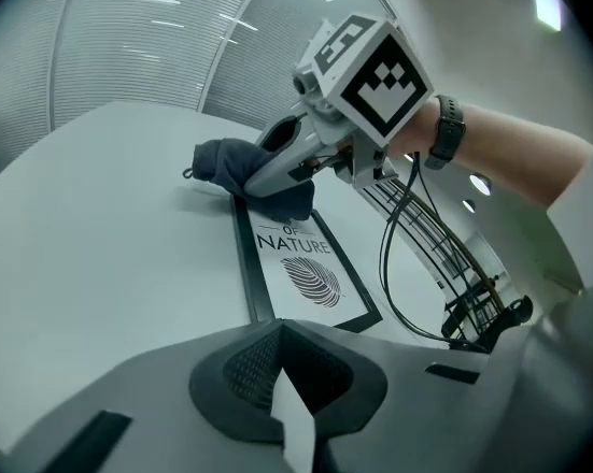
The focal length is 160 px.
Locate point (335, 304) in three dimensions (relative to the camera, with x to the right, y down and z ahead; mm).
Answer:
(40, 69, 157)

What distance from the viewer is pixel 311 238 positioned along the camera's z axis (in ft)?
0.731

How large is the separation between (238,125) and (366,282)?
72.4cm

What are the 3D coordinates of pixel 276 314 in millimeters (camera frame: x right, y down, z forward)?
(-15, 60, 116)

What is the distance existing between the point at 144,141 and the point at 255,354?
1.174 ft

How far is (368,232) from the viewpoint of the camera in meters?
0.384

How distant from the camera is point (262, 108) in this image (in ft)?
3.471

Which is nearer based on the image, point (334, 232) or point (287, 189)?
point (287, 189)

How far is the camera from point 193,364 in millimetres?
45

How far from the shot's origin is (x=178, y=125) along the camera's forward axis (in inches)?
12.20

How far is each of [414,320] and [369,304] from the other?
0.440ft

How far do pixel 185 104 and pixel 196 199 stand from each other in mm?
1205

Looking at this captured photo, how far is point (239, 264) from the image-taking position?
0.134 m

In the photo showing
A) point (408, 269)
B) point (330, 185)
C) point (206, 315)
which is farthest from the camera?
point (330, 185)

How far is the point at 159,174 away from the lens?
15.8 centimetres

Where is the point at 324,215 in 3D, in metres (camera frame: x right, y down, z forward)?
(0.054, -0.040, 0.312)

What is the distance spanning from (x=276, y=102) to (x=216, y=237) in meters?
1.409

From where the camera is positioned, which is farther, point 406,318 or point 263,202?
point 406,318

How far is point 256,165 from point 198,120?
1.605ft

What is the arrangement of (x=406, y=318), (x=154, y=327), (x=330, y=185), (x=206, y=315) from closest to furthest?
(x=154, y=327) < (x=206, y=315) < (x=406, y=318) < (x=330, y=185)

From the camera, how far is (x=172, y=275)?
95mm

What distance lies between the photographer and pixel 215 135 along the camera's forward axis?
359 mm

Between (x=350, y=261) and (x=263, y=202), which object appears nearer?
(x=263, y=202)
